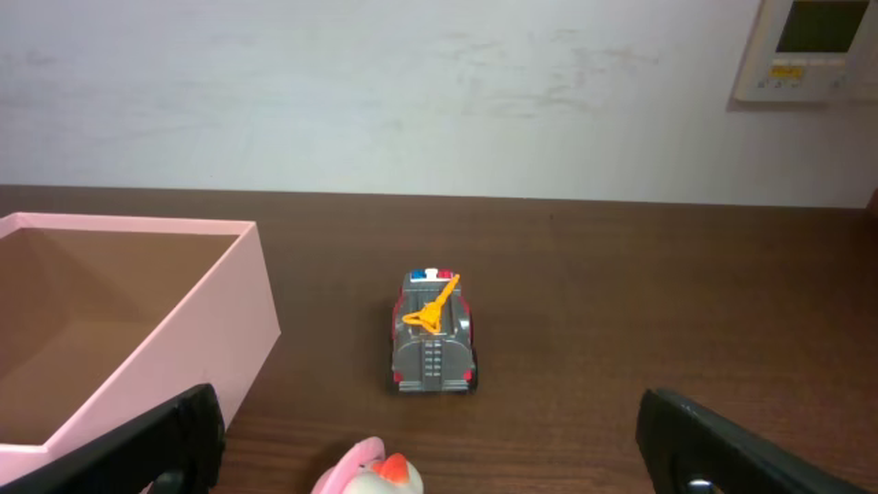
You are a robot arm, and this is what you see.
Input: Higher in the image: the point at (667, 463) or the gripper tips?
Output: the gripper tips
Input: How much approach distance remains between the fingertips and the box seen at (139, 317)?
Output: 0.236 m
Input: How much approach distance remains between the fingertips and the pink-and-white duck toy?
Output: 0.081 m
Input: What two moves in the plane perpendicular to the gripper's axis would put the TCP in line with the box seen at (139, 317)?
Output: left: 0.248 m, down: 0.136 m
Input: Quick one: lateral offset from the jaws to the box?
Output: left: 0.248 m
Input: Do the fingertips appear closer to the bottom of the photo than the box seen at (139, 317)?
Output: yes
